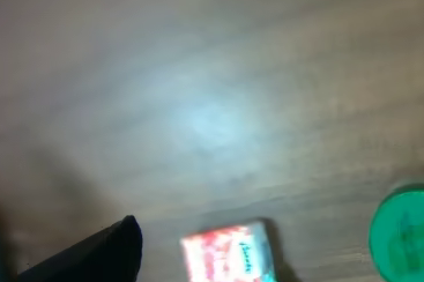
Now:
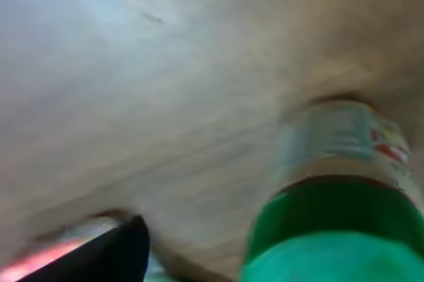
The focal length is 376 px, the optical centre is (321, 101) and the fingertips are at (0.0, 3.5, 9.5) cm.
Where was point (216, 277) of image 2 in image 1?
out of view
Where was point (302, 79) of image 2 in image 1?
[411, 157]
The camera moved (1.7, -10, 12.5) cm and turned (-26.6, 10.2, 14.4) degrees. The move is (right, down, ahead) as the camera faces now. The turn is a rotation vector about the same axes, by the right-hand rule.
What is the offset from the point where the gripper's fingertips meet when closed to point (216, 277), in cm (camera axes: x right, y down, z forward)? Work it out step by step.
Match in image 1: out of view, so can't triangulate
Depth by eye ≈ 24.2 cm
Right of the camera = (x − centre x) × depth ÷ focal length = (216 − 321) × 24.2 ÷ 376 = -6.8 cm
Down from the camera = (y − centre y) × depth ÷ focal length = (277 − 101) × 24.2 ÷ 376 = 11.3 cm
Offset = (right, down, depth) − fingertips = (-6.8, 11.3, 24.2) − (0.0, 3.5, 9.5) = (-6.8, 7.8, 14.7) cm
If I closed now, would that point be between the fingertips? no
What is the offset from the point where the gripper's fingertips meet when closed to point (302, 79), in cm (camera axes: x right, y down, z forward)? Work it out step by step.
Match in image 1: (411, 157)
Lens distortion: small
With the camera's turn undone = (411, 157) rotated by (26.6, -10.2, -14.4) degrees = (333, -37)
Disparity in y = -37 − 79 = -116 px
Pixels from centre = -37 − 101 = -138 px
Depth = (focal length × move down − pixels from centre × move ahead) ÷ disparity = (376 × (-10) − (-138) × 12.5) ÷ (-116) = (-3760 − (-1725)) ÷ (-116) = -2035 ÷ (-116) = 17.5 cm
Right of the camera = (x − centre x) × depth ÷ focal length = (302 − 321) × 17.5 ÷ 376 = -0.9 cm
Down from the camera = (y − centre y) × depth ÷ focal length = (79 − 101) × 17.5 ÷ 376 = -1.0 cm
Offset = (right, down, depth) − fingertips = (-0.9, -1.0, 17.5) − (0.0, 3.5, 9.5) = (-0.9, -4.5, 8.0) cm
If I closed now, would that point be between the fingertips? no
